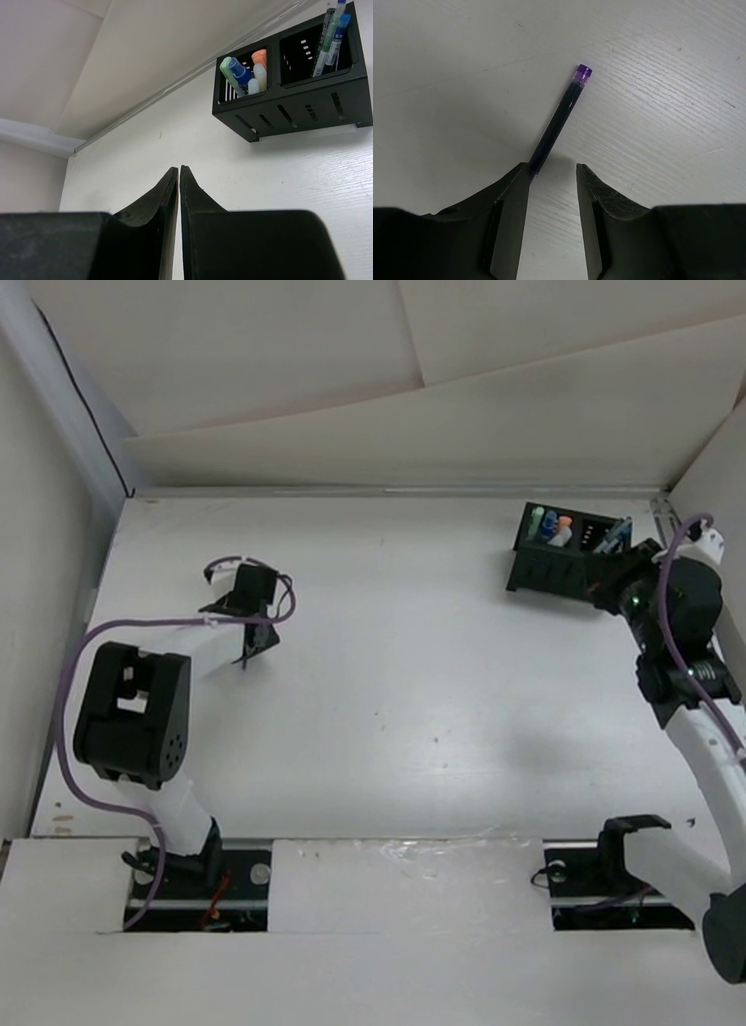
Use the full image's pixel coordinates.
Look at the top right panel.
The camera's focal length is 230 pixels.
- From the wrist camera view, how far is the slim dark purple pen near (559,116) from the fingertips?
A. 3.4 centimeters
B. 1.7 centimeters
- A
